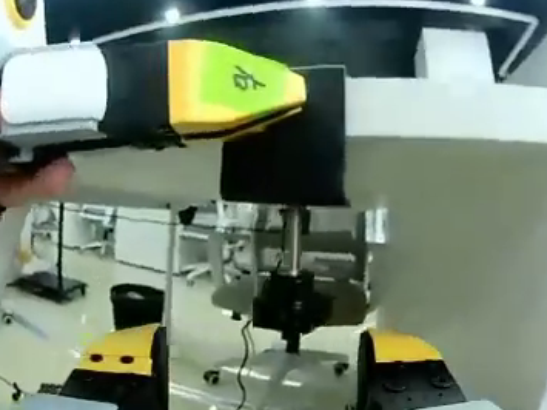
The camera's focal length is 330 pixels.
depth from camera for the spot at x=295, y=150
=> Around 11.9 cm.
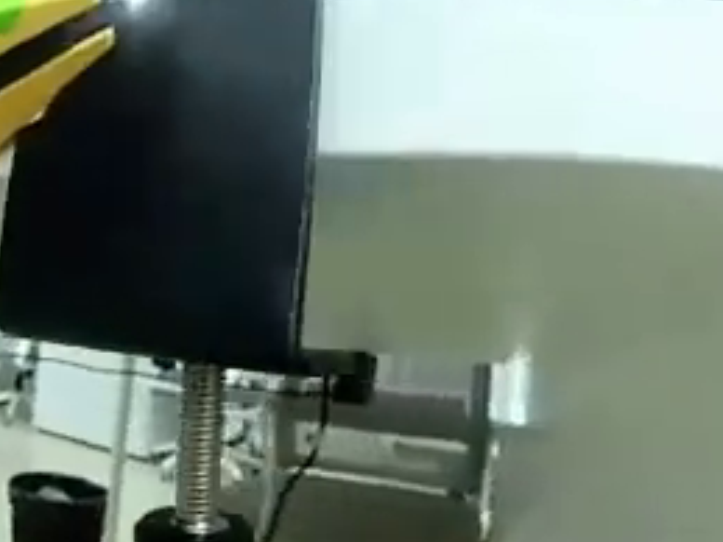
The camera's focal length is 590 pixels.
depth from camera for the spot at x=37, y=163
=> Around 7.7 cm.
